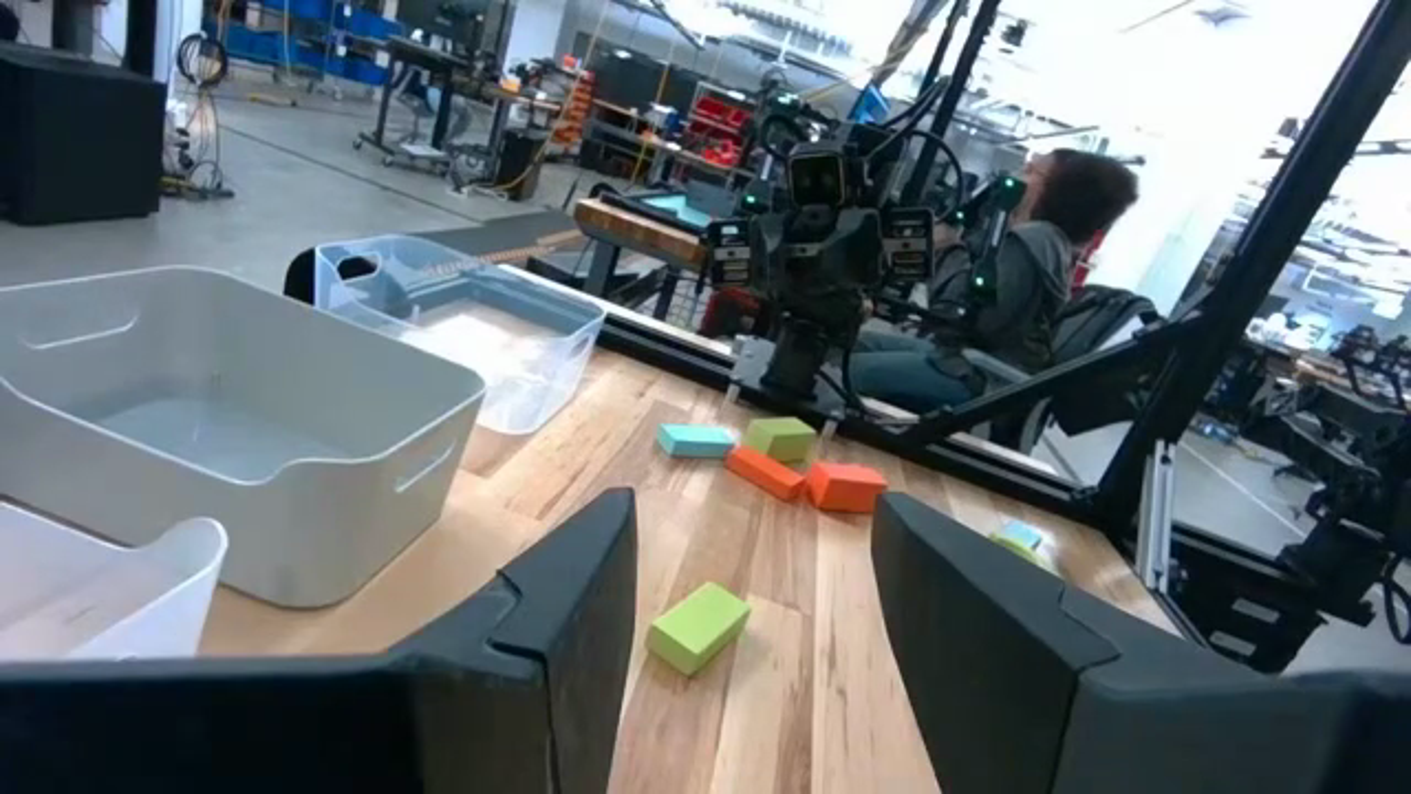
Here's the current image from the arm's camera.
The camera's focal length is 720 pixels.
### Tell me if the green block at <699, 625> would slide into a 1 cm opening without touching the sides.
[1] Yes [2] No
2

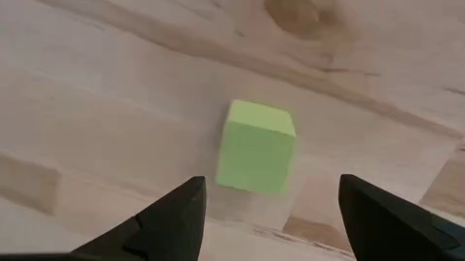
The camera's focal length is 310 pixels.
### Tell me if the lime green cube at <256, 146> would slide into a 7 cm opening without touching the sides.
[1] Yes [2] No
1

